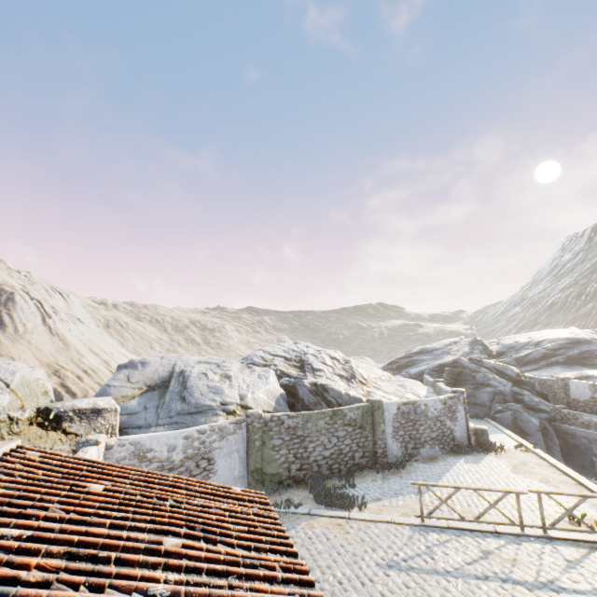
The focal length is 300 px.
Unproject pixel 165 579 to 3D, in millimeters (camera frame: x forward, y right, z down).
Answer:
(2895, -1289, 2727)

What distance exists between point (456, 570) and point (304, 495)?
5897mm

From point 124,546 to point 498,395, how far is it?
90.3ft

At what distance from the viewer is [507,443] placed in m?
17.6

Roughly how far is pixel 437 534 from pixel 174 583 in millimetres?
9707

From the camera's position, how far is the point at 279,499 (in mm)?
11922

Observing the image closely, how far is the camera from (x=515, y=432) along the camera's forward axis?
71.0 ft

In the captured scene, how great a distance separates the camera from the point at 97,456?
9.61 metres

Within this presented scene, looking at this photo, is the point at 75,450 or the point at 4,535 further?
the point at 75,450

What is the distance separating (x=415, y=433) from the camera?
15.8 meters

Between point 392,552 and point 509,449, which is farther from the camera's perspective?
point 509,449

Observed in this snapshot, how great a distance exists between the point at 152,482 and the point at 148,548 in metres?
1.81

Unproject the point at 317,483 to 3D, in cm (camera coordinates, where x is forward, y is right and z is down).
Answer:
(1265, 81, 785)

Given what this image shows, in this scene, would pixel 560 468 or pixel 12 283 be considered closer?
pixel 560 468

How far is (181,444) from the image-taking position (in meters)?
11.4

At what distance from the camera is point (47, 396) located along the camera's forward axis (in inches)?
544

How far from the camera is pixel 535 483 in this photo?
40.8ft

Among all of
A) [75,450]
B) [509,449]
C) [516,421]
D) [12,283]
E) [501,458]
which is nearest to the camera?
[75,450]

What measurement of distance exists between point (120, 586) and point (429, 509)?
451 inches

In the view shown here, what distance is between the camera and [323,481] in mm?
13391

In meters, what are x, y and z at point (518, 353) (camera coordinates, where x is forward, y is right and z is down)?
(32.88, 24.19, 6.01)

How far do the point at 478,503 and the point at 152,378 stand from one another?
16.1 metres

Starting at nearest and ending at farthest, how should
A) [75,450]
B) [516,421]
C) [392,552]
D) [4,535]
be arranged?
[4,535] → [392,552] → [75,450] → [516,421]
